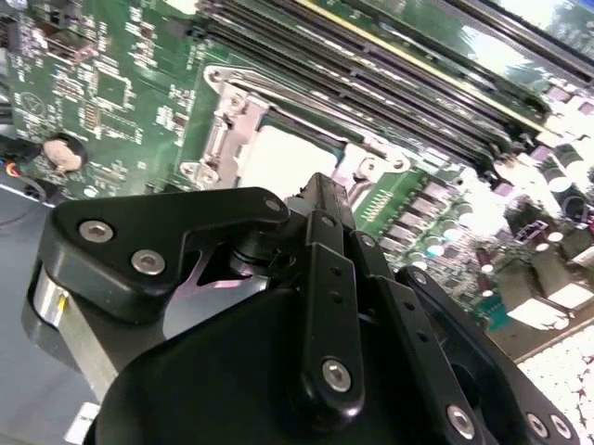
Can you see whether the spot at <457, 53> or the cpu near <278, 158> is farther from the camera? the cpu near <278, 158>
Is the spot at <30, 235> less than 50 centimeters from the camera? yes
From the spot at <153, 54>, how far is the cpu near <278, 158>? 7.3 centimeters
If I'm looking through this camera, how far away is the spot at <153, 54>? 16.5 centimeters
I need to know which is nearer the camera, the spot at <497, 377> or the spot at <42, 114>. the spot at <497, 377>
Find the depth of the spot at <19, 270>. 19.6 centimeters
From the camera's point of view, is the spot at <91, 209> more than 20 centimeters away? no
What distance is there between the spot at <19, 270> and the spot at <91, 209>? 16.2 centimeters
